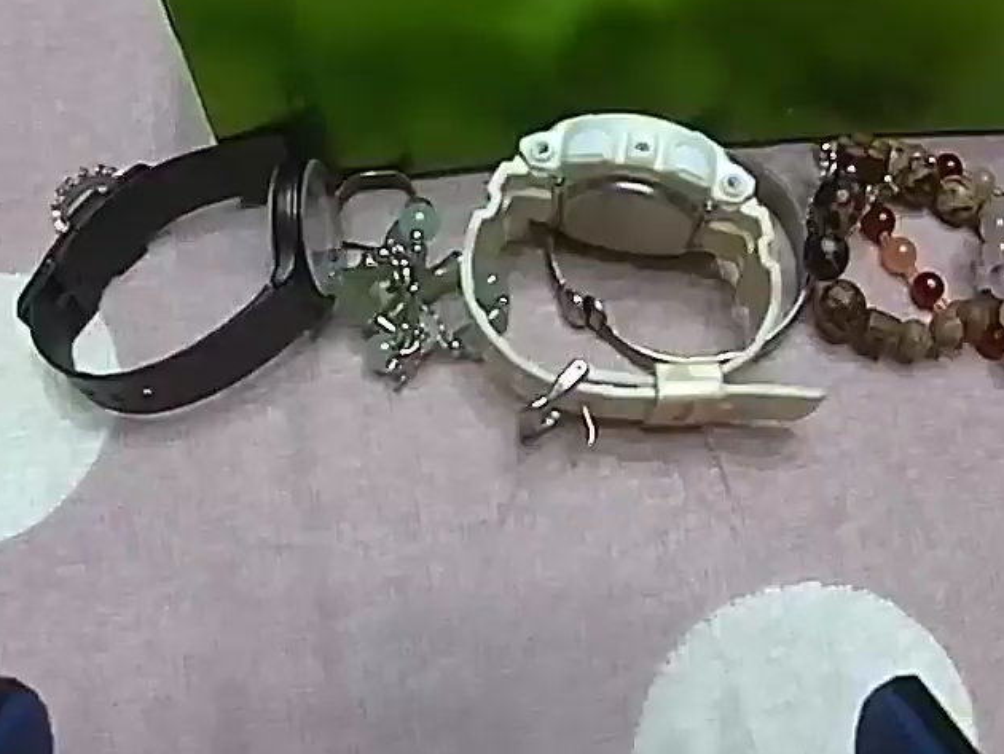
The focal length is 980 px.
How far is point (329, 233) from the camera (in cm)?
20.5
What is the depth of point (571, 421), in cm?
20.1
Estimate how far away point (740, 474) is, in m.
0.195
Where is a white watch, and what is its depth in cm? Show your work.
Location: (604, 180)
Edge pixels: (642, 115), (642, 423)
Size in pixels = 423 − 115 = 308 px
True size ≈ 6.0 cm
Distance = focal length × true size ÷ size in pixels = 980 × 6.0 ÷ 308 = 19.1 cm
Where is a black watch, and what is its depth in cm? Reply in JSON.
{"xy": [109, 215], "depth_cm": 20.7}
